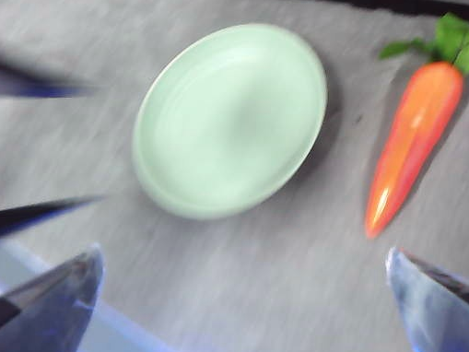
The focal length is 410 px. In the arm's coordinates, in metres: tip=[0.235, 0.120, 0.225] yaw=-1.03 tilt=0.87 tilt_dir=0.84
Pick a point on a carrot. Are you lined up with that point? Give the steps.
Carrot: at (412, 144)
Where the gripper would land if lowered straight down: (340, 330)
Offset right in the picture ~ 0.071 m
Offset up in the picture ~ 0.129 m
Picture right, in the arm's axes = (cos(yaw), sin(yaw)) = (cos(-1.03), sin(-1.03)) = (0.515, -0.857)
Picture up, in the arm's axes = (-sin(yaw), cos(yaw)) = (0.857, 0.515)
Move = offset right * picture right + offset up * picture up = 0.071 * (0.515, -0.857) + 0.129 * (0.857, 0.515) = (0.147, 0.006) m
Target = tip + move = (0.235, 0.120) + (0.147, 0.006) = (0.382, 0.126) m
Distance to move = sqrt(0.147**2 + 0.006**2) = 0.147 m
Lined up (within 0.02 m)? 0.147 >= 0.02, so no
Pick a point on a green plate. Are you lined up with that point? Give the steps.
Green plate: at (232, 117)
Where the gripper would land if lowered straight down: (340, 330)
Offset right in the picture ~ -0.089 m
Offset up in the picture ~ 0.206 m
Picture right, in the arm's axes = (cos(yaw), sin(yaw)) = (cos(-1.03), sin(-1.03)) = (0.515, -0.857)
Picture up, in the arm's axes = (-sin(yaw), cos(yaw)) = (0.857, 0.515)
Move = offset right * picture right + offset up * picture up = -0.089 * (0.515, -0.857) + 0.206 * (0.857, 0.515) = (0.131, 0.182) m
Target = tip + move = (0.235, 0.120) + (0.131, 0.182) = (0.366, 0.302) m
Distance to move = sqrt(0.131**2 + 0.182**2) = 0.224 m
Lined up (within 0.02 m)? 0.224 >= 0.02, so no
